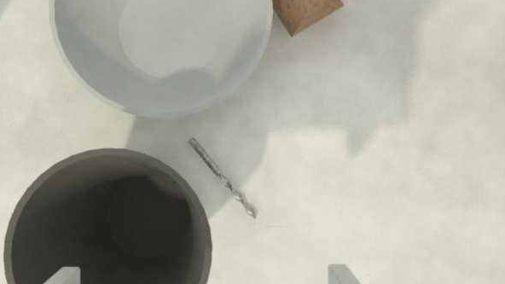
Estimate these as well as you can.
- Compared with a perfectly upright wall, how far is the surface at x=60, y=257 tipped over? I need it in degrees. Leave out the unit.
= 8
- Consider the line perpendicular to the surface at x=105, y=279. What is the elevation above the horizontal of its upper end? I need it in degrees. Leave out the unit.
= 8
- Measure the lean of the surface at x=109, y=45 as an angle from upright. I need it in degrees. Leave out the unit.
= 50
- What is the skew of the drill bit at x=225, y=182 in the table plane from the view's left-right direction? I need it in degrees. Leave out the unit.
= 50
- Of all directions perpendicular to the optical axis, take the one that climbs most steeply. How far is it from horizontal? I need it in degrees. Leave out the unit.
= 6
